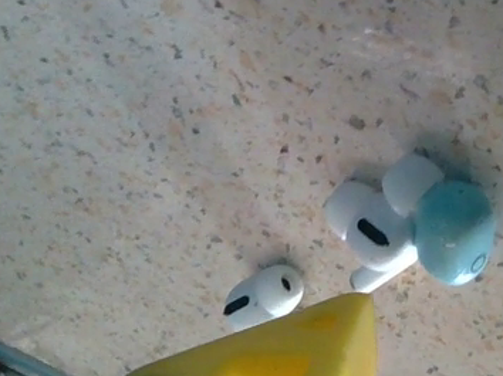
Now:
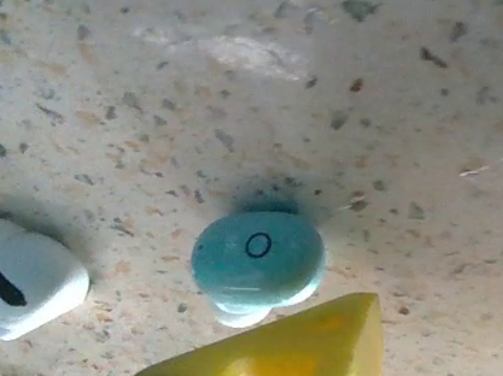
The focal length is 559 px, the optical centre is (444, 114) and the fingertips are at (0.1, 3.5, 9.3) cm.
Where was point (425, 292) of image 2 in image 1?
out of view
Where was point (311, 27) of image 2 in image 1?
out of view
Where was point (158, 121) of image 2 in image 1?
[500, 100]
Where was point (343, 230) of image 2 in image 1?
out of view
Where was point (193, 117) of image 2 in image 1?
out of view
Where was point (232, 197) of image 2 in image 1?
out of view
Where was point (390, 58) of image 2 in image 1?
out of view
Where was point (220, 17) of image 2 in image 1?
out of view
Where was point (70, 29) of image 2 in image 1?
[444, 18]
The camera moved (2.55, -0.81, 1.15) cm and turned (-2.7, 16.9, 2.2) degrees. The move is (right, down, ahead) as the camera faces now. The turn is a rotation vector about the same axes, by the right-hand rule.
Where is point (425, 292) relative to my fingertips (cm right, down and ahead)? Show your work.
Match in image 1: out of view, so can't triangulate
Estimated depth ≈ 10.3 cm
Right of the camera = (x - centre x) × depth / focal length = (425 - 444) × 10.3 / 559 = -0.4 cm
Down from the camera = (y - centre y) × depth / focal length = (292 - 114) × 10.3 / 559 = 3.3 cm
Offset = (right, down, depth) - fingertips = (-0.4, 3.3, 10.3) - (0.1, 3.5, 9.3) = (-0.5, -0.2, 1.0) cm
Is that point where the fingertips would close? maybe
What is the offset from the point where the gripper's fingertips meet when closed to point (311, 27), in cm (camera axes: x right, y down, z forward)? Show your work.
Match in image 1: out of view, so can't triangulate
Estimated depth ≈ 7.6 cm
Right of the camera = (x - centre x) × depth / focal length = (311 - 444) × 7.6 / 559 = -1.8 cm
Down from the camera = (y - centre y) × depth / focal length = (27 - 114) × 7.6 / 559 = -1.2 cm
Offset = (right, down, depth) - fingertips = (-1.8, -1.2, 7.6) - (0.1, 3.5, 9.3) = (-1.9, -4.7, -1.7) cm
Is that point where the fingertips would close? no
